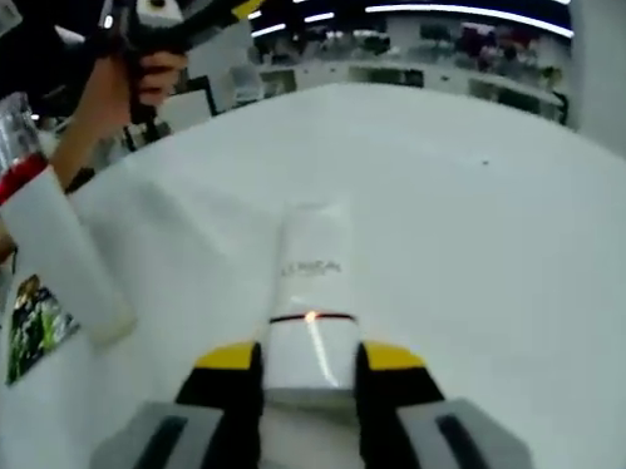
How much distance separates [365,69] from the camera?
2294 millimetres

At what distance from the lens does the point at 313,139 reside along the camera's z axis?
37.1 cm

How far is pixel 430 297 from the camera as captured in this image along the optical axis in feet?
0.458

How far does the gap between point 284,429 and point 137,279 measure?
6.55 inches

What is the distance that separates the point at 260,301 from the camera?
15.4cm

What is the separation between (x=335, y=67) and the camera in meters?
2.202

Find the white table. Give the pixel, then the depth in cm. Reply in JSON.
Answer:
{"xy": [511, 222], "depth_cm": 17.9}

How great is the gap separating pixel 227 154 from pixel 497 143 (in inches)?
16.72

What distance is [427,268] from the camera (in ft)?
0.514

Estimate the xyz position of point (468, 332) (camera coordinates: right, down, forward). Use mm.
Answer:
(84, 54, 117)

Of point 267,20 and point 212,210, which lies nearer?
point 212,210

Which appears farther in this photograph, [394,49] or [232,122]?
[394,49]

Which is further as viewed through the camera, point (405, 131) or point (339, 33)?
point (339, 33)

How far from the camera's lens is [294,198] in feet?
0.796

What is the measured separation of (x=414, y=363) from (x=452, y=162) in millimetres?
264

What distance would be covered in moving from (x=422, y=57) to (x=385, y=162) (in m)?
4.983

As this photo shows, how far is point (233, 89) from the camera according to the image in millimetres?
2837

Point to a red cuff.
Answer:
(15, 178)

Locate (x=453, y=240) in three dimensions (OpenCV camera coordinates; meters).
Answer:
(0.104, 0.004, 0.173)

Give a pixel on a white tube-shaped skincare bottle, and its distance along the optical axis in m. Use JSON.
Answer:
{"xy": [314, 280], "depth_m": 0.129}
